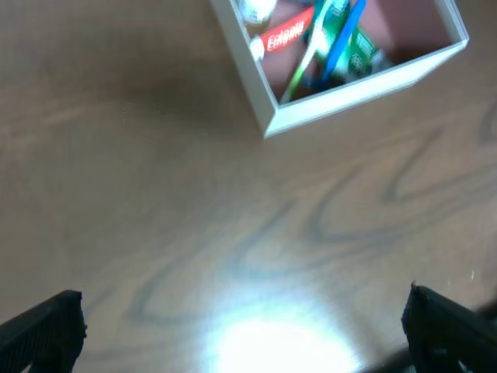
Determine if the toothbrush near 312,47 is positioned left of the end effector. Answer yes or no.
no

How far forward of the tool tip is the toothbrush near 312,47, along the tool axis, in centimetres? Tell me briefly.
About 31.8cm, forward only.

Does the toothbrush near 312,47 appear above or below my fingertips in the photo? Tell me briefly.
In the photo, the toothbrush near 312,47 is above the fingertips.

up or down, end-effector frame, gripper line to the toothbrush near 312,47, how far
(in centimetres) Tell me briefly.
The toothbrush near 312,47 is 4.9cm up.

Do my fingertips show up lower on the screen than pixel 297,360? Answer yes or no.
No.

